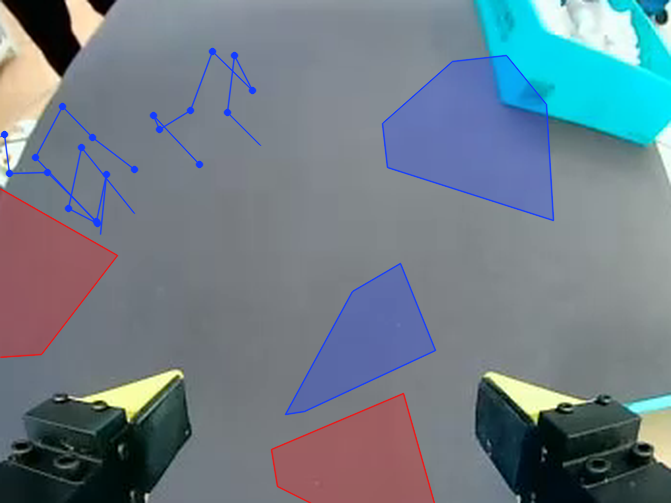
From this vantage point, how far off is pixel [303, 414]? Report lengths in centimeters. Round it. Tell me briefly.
Looks like 34 cm.

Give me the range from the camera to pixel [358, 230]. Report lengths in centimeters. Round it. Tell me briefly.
Approximately 42 cm.

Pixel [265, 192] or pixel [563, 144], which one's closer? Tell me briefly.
Pixel [265, 192].

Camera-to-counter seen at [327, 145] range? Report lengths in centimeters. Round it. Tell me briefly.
Depth: 45 cm.

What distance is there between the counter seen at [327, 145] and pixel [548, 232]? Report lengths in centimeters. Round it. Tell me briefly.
Close to 28 cm.

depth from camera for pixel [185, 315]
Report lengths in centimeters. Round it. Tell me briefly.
Somewhere near 36 cm.

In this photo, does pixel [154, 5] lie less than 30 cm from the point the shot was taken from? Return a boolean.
false

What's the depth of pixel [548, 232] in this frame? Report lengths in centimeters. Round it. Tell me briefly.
44 cm or so.

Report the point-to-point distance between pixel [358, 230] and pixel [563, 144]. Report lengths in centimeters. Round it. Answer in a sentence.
It comes to 34 cm.

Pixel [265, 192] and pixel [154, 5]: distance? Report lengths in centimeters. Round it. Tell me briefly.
Around 44 cm.

